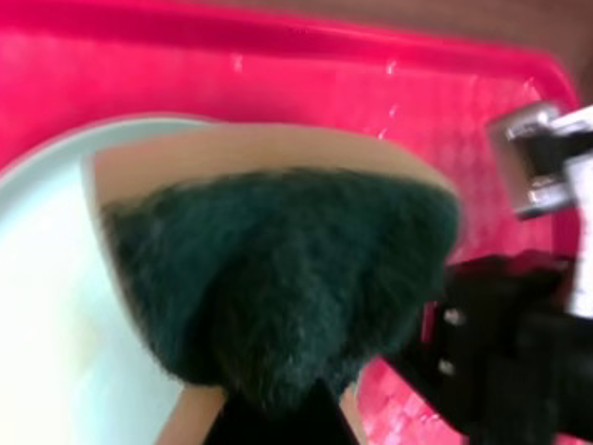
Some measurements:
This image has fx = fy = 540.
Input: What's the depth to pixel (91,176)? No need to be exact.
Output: 208mm.
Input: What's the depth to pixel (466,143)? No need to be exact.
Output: 327mm.
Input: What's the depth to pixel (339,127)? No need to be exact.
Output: 276mm.
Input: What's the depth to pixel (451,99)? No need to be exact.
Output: 319mm.
